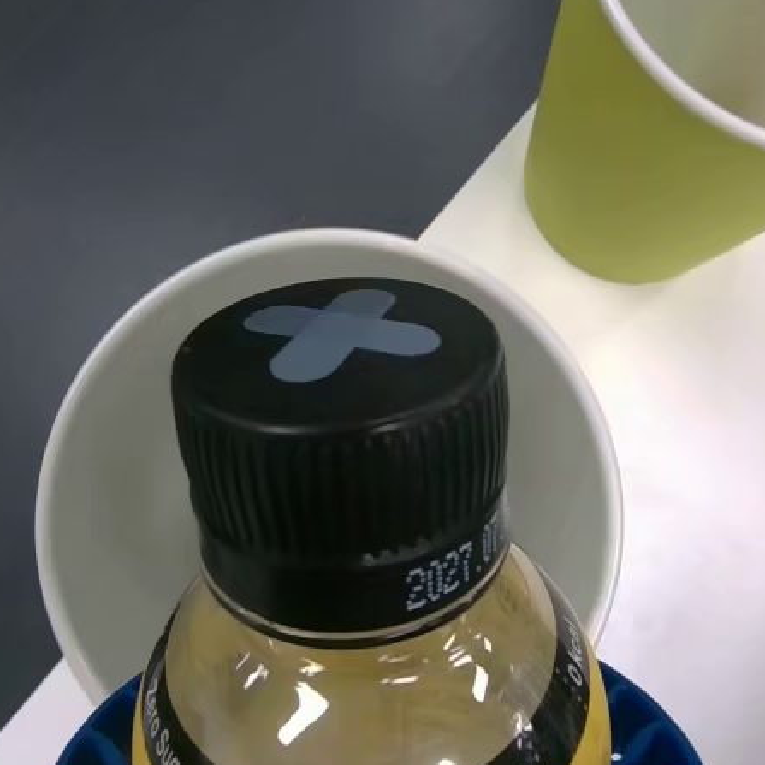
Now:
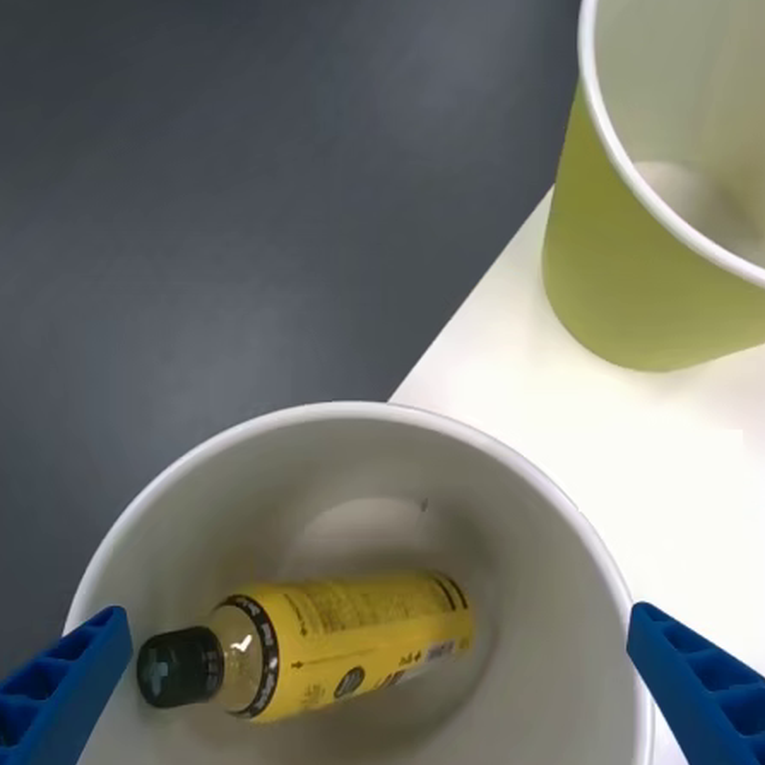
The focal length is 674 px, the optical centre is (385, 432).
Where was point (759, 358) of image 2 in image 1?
[728, 277]
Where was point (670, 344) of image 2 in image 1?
[647, 242]
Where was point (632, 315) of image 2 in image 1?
[612, 208]
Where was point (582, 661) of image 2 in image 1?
[555, 510]
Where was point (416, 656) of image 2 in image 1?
hidden
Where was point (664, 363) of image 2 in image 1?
[639, 272]
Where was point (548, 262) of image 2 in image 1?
[532, 168]
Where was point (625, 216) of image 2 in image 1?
[614, 82]
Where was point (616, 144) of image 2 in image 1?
out of view
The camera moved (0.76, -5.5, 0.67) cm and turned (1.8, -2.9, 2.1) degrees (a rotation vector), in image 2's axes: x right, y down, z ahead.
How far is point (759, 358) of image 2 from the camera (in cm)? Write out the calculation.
Same point in image 1: (728, 277)
Lens distortion: small
With the camera's turn undone = (728, 277) rotated by (-1.8, 2.9, -2.1) degrees = (764, 282)
Parallax in y = 282 - 358 = -76 px
Pixels from centre = 282 - 432 = -150 px
Depth = (focal length * move down - pixels from centre * move ahead) / parallax = (674 * (-5.5) - (-150) * 0.67) / (-76) = (-3707 - (-100.5)) / (-76) = -3606.5 / (-76) = 47.5 cm
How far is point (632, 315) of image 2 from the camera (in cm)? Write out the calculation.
Same point in image 1: (612, 208)
Lens distortion: small
With the camera's turn undone = (612, 208) rotated by (-1.8, 2.9, -2.1) degrees = (640, 219)
Parallax in y = 219 - 315 = -96 px
Pixels from centre = 219 - 432 = -213 px
Depth = (focal length * move down - pixels from centre * move ahead) / parallax = (674 * (-5.5) - (-213) * 0.67) / (-96) = (-3707 - (-142.71)) / (-96) = -3564.29 / (-96) = 37.1 cm
